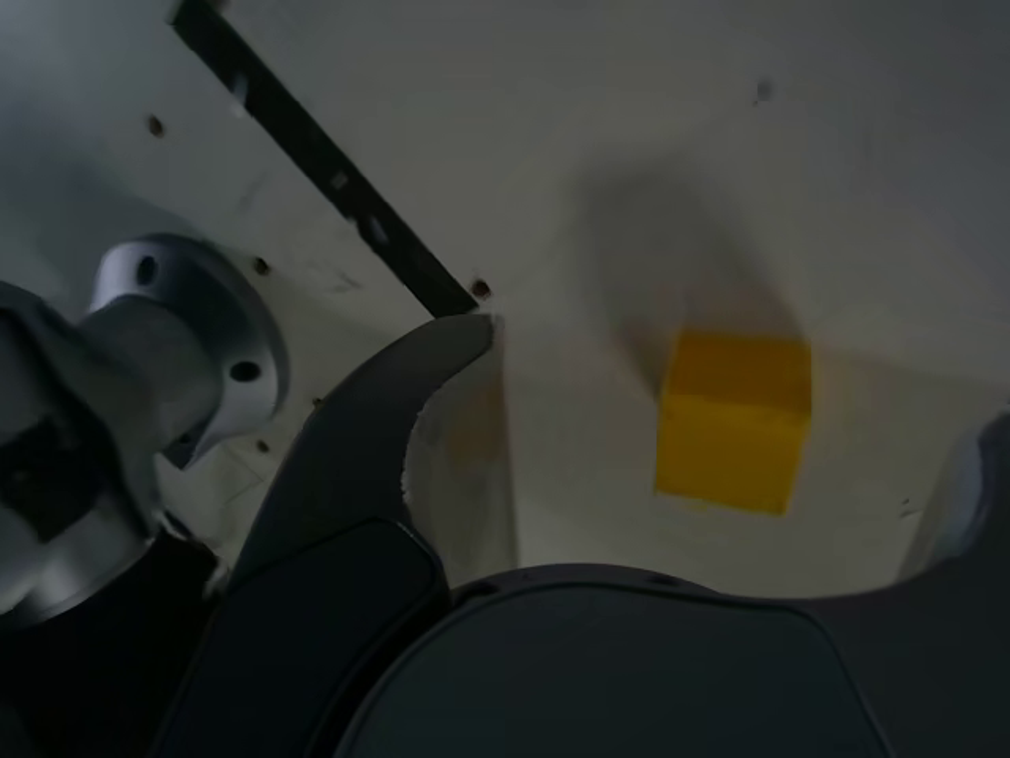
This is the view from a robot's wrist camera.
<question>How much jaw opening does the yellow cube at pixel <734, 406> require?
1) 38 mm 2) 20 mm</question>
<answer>1) 38 mm</answer>
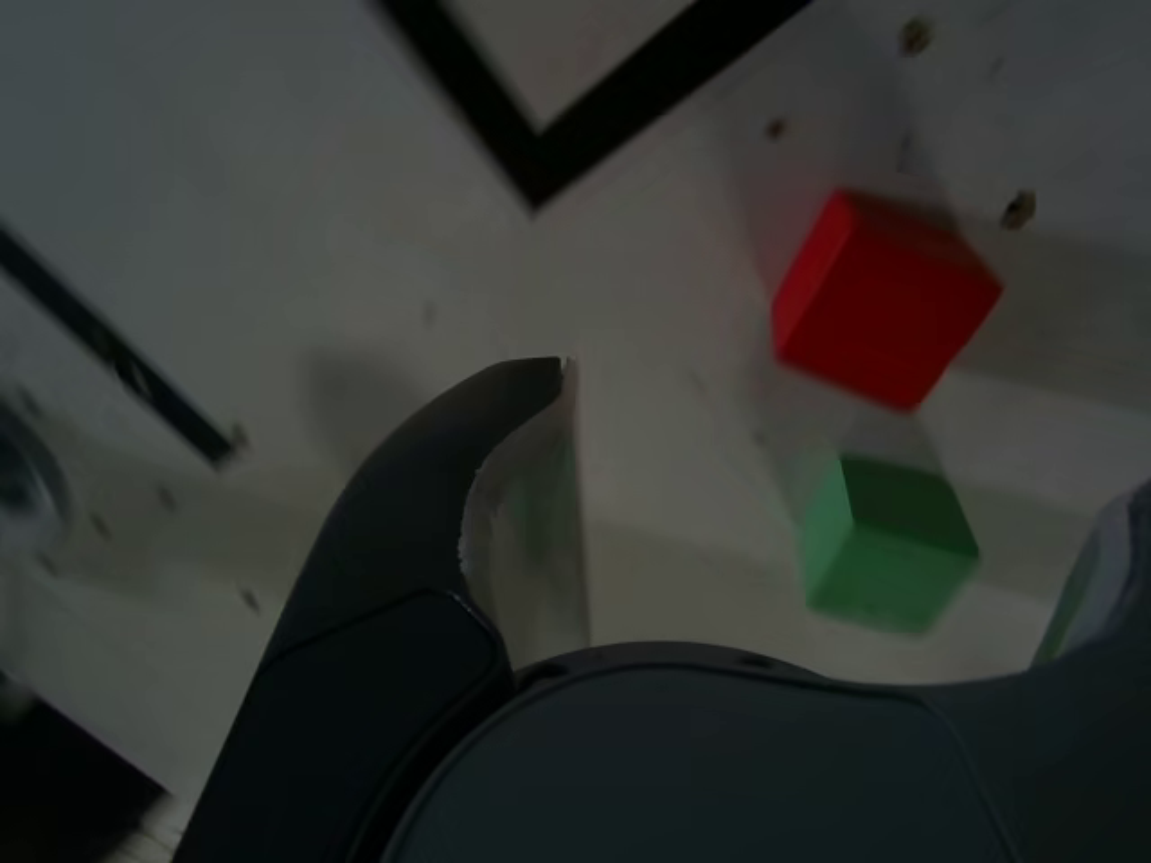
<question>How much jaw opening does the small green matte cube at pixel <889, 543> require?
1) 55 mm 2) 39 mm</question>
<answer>1) 55 mm</answer>
